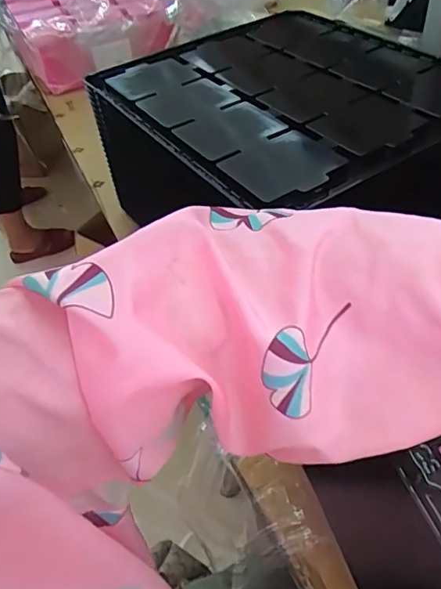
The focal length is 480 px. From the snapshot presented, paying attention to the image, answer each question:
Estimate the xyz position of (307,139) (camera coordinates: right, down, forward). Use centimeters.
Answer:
(8.3, -14.7, 44.7)

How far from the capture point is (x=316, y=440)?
0.21 metres

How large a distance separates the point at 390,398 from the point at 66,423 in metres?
0.14

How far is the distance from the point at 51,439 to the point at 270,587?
53.7 centimetres

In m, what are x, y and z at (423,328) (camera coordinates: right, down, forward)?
(0.092, 0.015, 0.215)

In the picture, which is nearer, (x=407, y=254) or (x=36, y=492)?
(x=36, y=492)

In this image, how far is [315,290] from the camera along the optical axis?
21.1 cm

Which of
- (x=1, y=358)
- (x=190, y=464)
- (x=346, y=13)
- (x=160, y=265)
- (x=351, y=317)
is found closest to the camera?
(x=1, y=358)

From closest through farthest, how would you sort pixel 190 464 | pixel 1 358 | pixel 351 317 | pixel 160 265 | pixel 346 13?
1. pixel 1 358
2. pixel 160 265
3. pixel 351 317
4. pixel 190 464
5. pixel 346 13

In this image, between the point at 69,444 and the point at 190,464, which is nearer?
the point at 69,444

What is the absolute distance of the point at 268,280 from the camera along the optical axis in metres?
0.22

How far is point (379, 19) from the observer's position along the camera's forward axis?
115.8cm

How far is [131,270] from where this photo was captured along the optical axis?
186 mm

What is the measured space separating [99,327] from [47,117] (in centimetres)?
189.4

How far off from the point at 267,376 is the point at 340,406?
0.04 m

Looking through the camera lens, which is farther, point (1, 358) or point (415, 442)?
point (415, 442)

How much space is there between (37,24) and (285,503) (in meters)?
0.98

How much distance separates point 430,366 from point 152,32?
1022mm

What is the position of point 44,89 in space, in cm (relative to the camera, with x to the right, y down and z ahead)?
(-37.4, -43.5, 101.9)

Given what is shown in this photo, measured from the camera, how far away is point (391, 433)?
0.731 ft

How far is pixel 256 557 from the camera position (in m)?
0.56

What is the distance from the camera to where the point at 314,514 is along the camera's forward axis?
0.41m

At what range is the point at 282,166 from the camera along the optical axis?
1.457 ft
